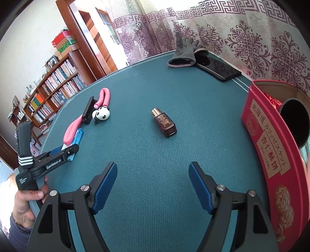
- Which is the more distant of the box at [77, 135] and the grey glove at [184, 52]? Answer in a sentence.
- Of the box at [77, 135] and the grey glove at [184, 52], the one sitting further away is the grey glove.
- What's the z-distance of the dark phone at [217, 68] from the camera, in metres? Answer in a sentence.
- The z-distance from the camera to the dark phone at [217, 68] is 0.240 metres.
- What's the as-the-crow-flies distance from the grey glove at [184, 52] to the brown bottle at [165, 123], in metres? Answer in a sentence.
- Taking depth into account, the grey glove at [184, 52] and the brown bottle at [165, 123] are 0.291 metres apart.
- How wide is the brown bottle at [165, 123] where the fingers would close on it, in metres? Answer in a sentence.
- Edge to edge, the brown bottle at [165, 123] spans 0.020 metres.
